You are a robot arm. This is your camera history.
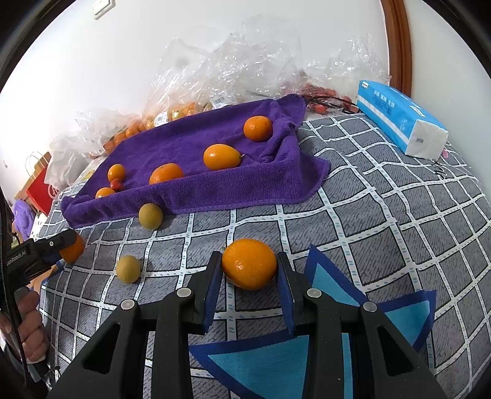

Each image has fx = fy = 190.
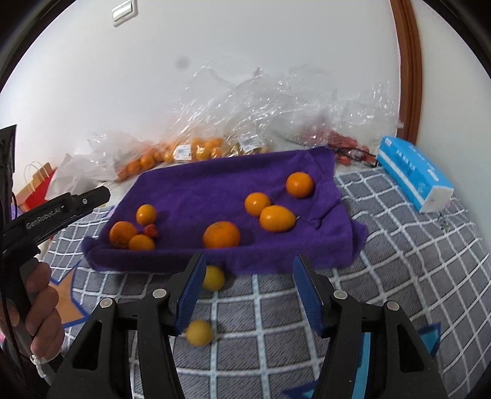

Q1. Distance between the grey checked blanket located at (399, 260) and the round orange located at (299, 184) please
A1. 16.8 cm.

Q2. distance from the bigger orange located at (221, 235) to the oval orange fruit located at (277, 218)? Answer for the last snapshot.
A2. 6.6 cm.

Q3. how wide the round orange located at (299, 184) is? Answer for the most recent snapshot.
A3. 4.1 cm.

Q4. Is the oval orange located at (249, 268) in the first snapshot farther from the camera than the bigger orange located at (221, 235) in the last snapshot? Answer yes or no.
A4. No.

